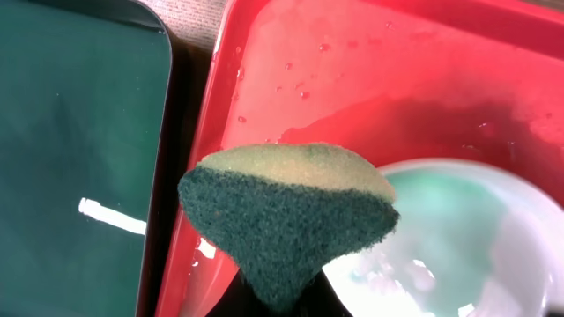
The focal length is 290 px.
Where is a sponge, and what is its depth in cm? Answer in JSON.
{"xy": [286, 203], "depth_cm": 6.3}
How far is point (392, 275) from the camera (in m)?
0.187
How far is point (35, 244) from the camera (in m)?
0.211
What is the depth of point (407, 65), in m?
0.165
